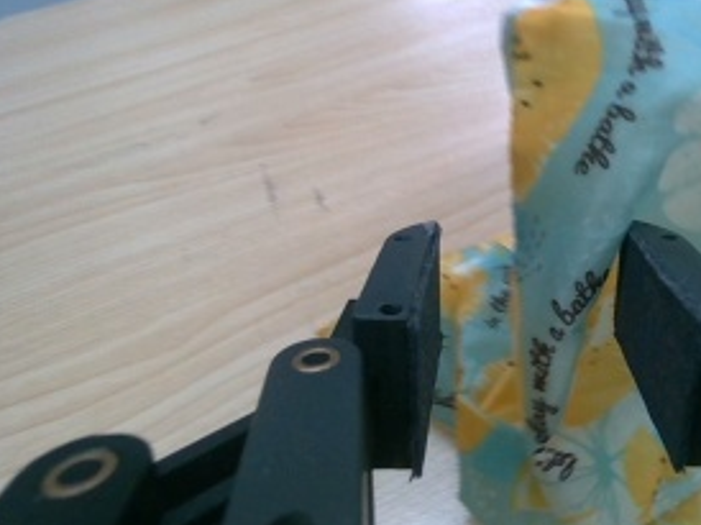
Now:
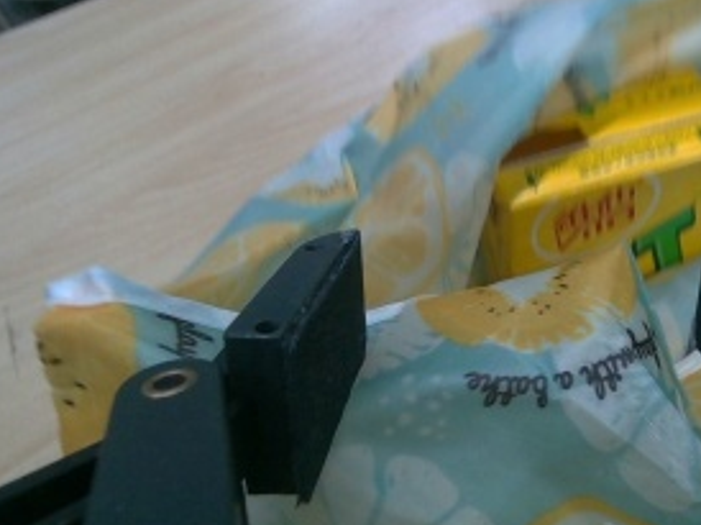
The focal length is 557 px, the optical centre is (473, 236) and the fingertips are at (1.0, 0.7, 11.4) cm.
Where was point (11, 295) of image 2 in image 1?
[267, 156]
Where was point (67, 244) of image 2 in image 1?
[314, 122]
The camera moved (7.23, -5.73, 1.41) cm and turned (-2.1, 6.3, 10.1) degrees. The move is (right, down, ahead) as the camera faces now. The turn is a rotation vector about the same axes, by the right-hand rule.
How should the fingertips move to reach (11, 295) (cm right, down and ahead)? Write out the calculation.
In image 1: (267, 156)
Lens distortion: small
Corrected for the turn = (267, 156) rotated by (2.1, -6.3, -10.1) degrees = (180, 176)
Disparity in x = 180 − 11 = 169 px
Pixels from centre = 180 − 473 = -293 px
Depth = (focal length × move right − pixels from centre × move ahead) ÷ disparity = (557 × 7.23 − (-293) × 1.41) ÷ 169 = (4027.11 − (-413.13)) ÷ 169 = 4440.24 ÷ 169 = 26.3 cm
Right of the camera ≈ -22.1 cm
Down from the camera ≈ 2.8 cm
Offset = (right, down, depth) − fingertips = (-22.1, 2.8, 26.3) − (1.0, 0.7, 11.4) = (-23.1, 2.1, 14.9) cm
If I closed now, would that point be between the fingertips? no
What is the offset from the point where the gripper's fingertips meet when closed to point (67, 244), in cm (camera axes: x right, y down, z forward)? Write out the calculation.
In image 1: (314, 122)
Lens distortion: small
Corrected for the turn = (314, 122) rotated by (2.1, -6.3, -10.1) degrees = (224, 132)
Disparity in x = 224 − 67 = 157 px
Pixels from centre = 224 − 473 = -249 px
Depth = (focal length × move right − pixels from centre × move ahead) ÷ disparity = (557 × 7.23 − (-249) × 1.41) ÷ 157 = (4027.11 − (-351.09)) ÷ 157 = 4378.2 ÷ 157 = 27.9 cm
Right of the camera ≈ -20.6 cm
Down from the camera ≈ 0.4 cm
Offset = (right, down, depth) − fingertips = (-20.6, 0.4, 27.9) − (1.0, 0.7, 11.4) = (-21.6, -0.3, 16.5) cm
If I closed now, would that point be between the fingertips? no
